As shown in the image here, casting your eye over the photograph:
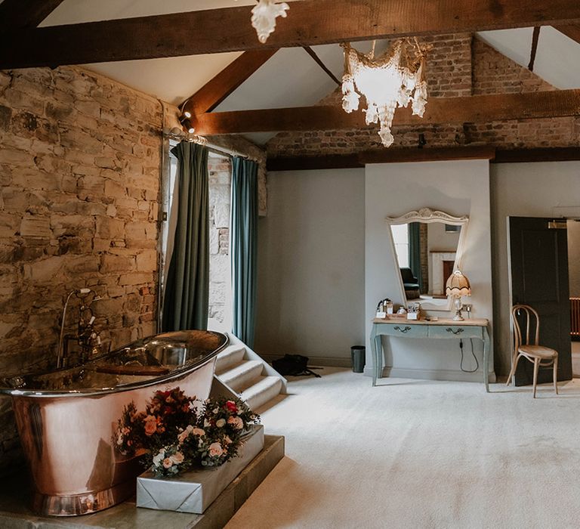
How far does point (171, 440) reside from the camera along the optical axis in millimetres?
2986

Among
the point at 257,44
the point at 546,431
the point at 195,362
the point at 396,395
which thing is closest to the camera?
the point at 257,44

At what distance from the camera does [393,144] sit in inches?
271

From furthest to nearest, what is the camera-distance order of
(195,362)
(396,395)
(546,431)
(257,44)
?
1. (396,395)
2. (546,431)
3. (195,362)
4. (257,44)

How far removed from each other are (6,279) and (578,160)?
6.45 metres

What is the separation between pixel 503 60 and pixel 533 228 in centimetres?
229

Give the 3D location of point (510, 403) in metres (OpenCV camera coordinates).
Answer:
(2.27, 1.43, 5.22)

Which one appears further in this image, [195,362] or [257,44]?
[195,362]

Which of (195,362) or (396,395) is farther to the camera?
(396,395)

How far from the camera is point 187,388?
3.38m

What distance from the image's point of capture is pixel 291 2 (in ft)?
9.07

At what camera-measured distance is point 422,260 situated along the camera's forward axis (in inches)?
251

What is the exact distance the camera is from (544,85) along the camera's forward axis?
257 inches

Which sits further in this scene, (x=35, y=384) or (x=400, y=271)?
(x=400, y=271)

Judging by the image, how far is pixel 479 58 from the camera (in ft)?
22.0

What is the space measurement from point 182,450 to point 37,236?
188 centimetres

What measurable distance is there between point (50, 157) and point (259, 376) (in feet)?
10.6

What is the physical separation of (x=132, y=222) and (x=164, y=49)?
196cm

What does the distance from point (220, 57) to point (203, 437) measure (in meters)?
3.84

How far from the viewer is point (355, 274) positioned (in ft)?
23.4

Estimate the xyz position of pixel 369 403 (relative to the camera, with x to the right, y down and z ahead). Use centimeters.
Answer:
(82, 144, 523)

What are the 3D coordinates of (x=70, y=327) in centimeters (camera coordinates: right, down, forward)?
(-168, 48, 389)

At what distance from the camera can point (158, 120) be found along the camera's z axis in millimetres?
5051
